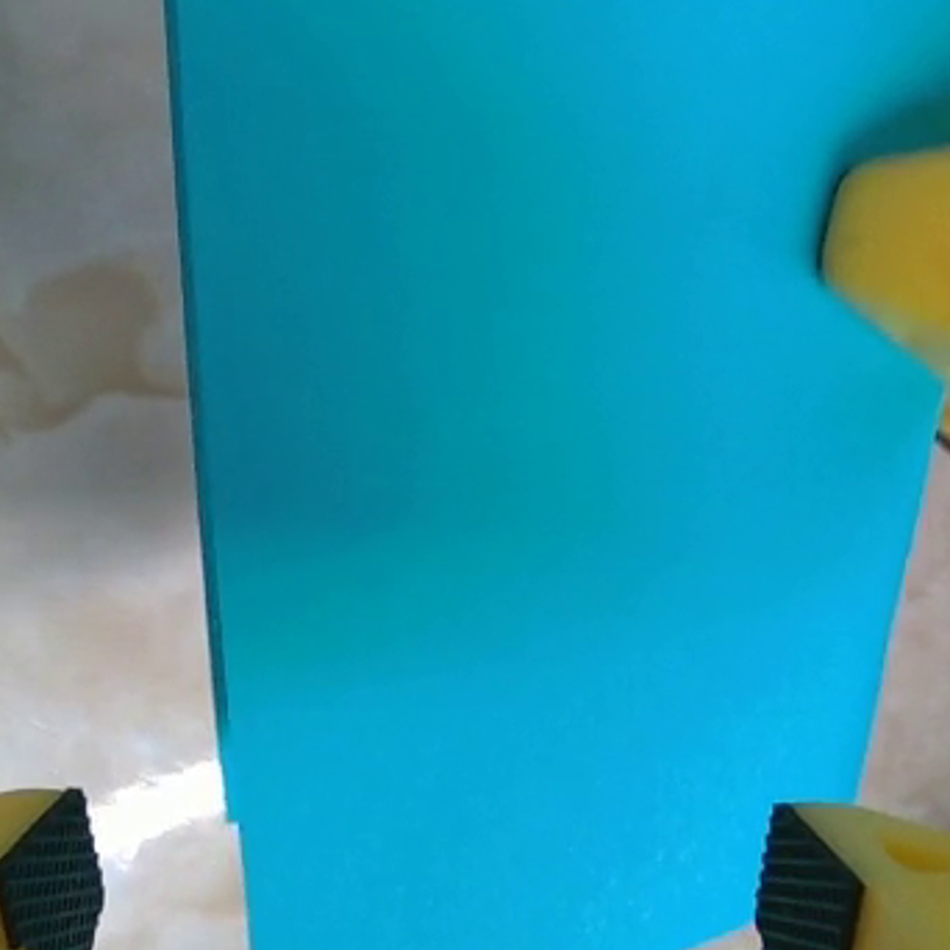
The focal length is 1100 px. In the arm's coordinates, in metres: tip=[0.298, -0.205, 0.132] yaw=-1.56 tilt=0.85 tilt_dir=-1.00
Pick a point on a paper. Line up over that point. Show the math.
Paper: at (540, 51)
Going straight down, the gripper lands at: (227, 764)
Error right in the picture ≈ 0.024 m
Error up in the picture ≈ 0.075 m
Picture right, in the arm's axes = (cos(yaw), sin(yaw)) = (cos(-1.56), sin(-1.56)) = (0.011, -1.000)
Picture up, in the arm's axes = (-sin(yaw), cos(yaw)) = (1.000, 0.011)
Move = error right × picture right + error up × picture up = 0.024 × (0.011, -1.000) + 0.075 × (1.000, 0.011) = (0.075, -0.023) m
New position = tip + move = (0.298, -0.205) + (0.075, -0.023) = (0.373, -0.228) m
Length of the move = √(0.075² + (-0.023)²) = 0.078 m
Lined up to begin with (within 0.02 m)? 0.078 ≥ 0.02, so no
